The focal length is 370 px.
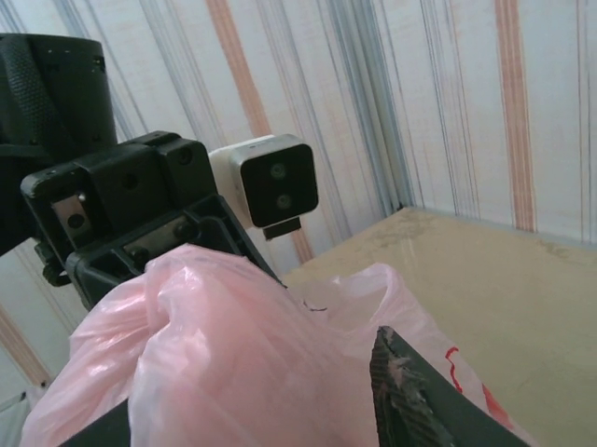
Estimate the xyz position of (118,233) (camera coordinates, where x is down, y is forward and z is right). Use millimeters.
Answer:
(5, 145, -70)

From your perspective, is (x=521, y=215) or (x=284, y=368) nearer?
(x=284, y=368)

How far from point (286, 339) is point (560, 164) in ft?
1.922

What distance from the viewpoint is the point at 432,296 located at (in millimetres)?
506

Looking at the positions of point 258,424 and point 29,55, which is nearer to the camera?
point 258,424

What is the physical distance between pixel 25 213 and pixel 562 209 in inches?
25.30

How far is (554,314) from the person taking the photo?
0.411 meters

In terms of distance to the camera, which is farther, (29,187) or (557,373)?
(557,373)

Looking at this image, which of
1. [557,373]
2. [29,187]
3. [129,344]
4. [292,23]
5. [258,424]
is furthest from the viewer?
[292,23]

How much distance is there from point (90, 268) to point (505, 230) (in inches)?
25.30

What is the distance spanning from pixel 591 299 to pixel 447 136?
1.182ft

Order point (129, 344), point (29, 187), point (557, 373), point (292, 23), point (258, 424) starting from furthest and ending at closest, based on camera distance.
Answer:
point (292, 23), point (557, 373), point (29, 187), point (129, 344), point (258, 424)

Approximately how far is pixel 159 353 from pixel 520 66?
0.606 m

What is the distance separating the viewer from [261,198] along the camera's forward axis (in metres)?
0.194

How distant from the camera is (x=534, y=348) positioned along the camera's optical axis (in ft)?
1.240

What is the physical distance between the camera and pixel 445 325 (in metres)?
0.449

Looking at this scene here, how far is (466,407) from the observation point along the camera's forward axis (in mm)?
65

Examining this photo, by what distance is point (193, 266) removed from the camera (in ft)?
0.250

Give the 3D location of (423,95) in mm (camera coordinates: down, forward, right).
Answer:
(-235, 682, 236)

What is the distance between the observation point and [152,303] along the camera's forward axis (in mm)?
82

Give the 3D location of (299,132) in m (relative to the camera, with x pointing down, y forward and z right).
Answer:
(-0.178, 0.740, 0.007)

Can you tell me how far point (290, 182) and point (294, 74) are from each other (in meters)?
0.577

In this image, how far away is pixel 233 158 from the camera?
0.624 ft
